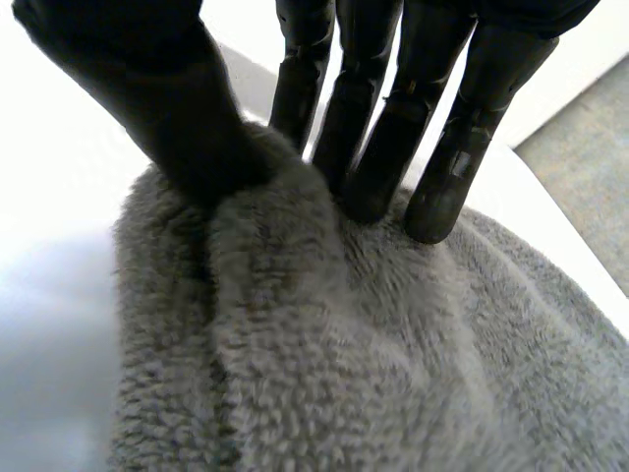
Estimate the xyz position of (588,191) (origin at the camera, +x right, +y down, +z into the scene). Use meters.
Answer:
(0.480, -0.072, 0.664)

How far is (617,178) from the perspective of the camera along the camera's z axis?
0.632 m

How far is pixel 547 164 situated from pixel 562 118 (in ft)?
0.313

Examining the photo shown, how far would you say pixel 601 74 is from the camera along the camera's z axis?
0.690m

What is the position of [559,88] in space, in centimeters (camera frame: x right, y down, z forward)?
(45.5, -26.5, 70.1)

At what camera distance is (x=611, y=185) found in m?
0.636

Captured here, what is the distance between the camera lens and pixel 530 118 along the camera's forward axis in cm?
74.2

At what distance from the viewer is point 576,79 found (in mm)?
691

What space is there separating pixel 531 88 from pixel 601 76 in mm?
133

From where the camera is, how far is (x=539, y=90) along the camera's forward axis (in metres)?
0.700

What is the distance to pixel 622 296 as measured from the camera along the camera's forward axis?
1.852ft

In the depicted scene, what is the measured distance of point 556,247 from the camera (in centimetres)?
57.1

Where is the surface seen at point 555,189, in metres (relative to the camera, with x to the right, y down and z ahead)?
(0.454, -0.081, 0.713)

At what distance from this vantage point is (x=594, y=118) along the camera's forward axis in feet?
2.276
